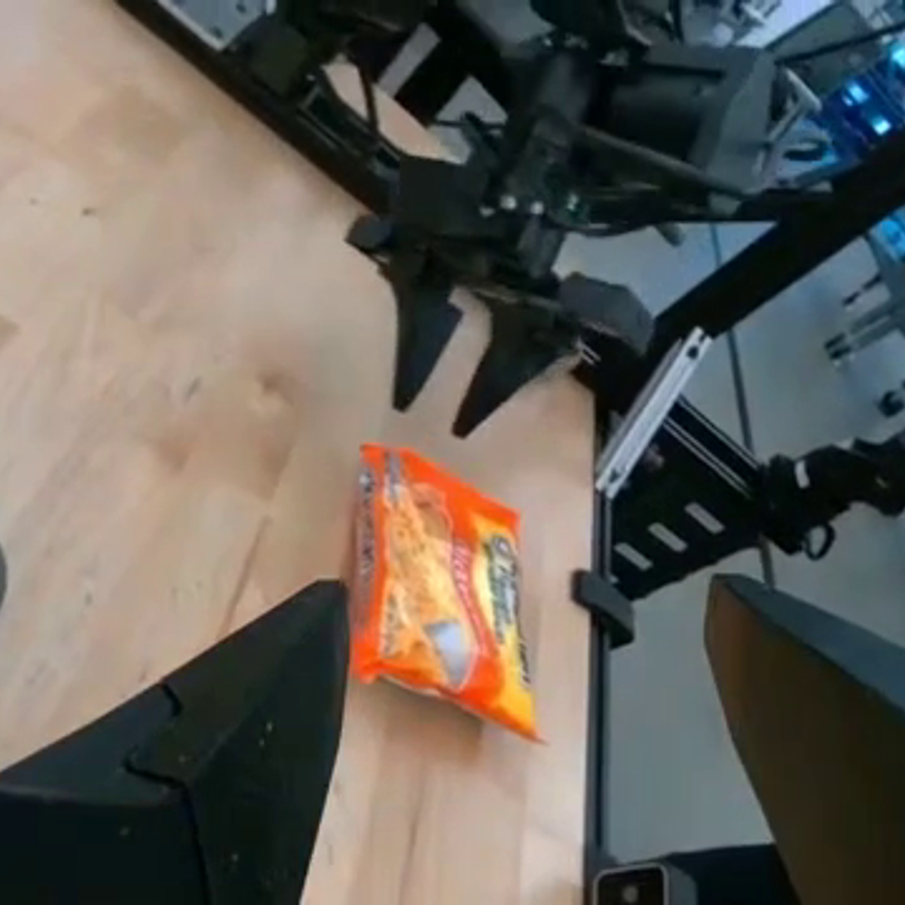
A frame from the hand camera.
**how much left or right till im lined up with the orange snack bag at (446, 592)
Measure in millimetres.**
11mm to the left

**How far must I push the gripper forward so the fingertips line up with the orange snack bag at (446, 592) (millimetres)?**
262mm

